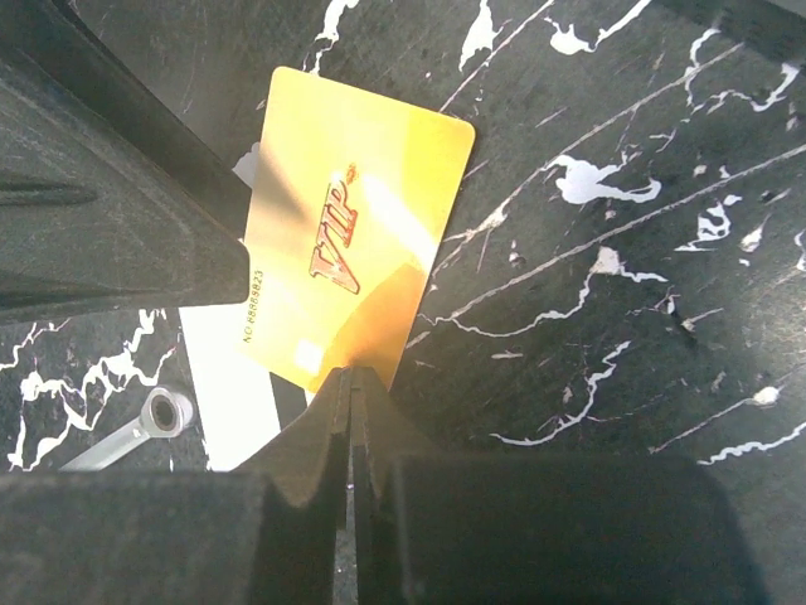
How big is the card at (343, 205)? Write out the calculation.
Actual size ≈ 8.4 cm
Endpoints: (291, 379), (377, 95)
Size in pixels = √((377 − 291)² + (379 − 95)²) = 297 px
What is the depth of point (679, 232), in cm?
11.0
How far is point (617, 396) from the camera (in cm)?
12.1
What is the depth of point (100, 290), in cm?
10.4
